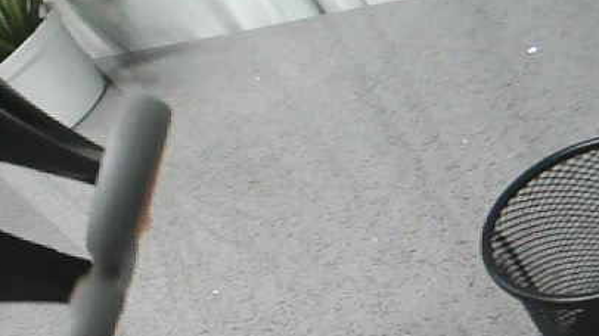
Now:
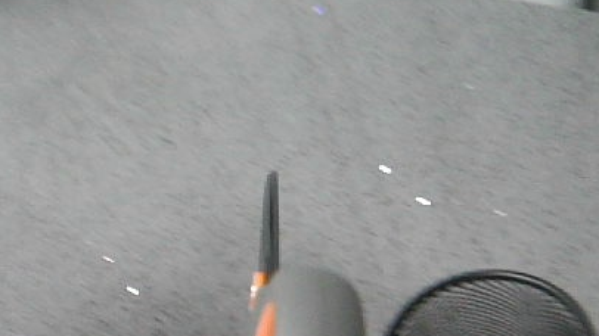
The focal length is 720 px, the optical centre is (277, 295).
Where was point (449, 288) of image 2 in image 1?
[542, 175]
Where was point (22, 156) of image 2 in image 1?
hidden
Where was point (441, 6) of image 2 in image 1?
out of view
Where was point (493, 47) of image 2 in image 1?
[549, 11]
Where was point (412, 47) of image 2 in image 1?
[468, 37]
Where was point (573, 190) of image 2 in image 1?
out of view
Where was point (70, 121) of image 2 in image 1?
[163, 194]
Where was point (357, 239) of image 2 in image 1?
[450, 208]
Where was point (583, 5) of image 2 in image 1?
out of view
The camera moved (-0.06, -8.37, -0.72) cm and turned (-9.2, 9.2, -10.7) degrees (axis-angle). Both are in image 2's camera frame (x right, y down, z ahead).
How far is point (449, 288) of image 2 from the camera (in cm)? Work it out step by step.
Same point in image 1: (542, 175)
Lens distortion: small
With the camera's turn undone = (542, 175) rotated by (9.2, -9.2, 10.7) degrees = (452, 102)
Disparity in y = 102 - 288 = -186 px
Pixels from centre = 102 - 295 = -193 px
Depth = (focal length * move down - pixels from centre * move ahead) / disparity = (720 * (-8.37) - (-193) * (-0.72)) / (-186) = (-6026.4 - 138.96) / (-186) = -6165.36 / (-186) = 33.1 cm
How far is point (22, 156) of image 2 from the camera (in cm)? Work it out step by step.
Same point in image 1: hidden, so can't triangulate
Estimated depth ≈ 69.7 cm
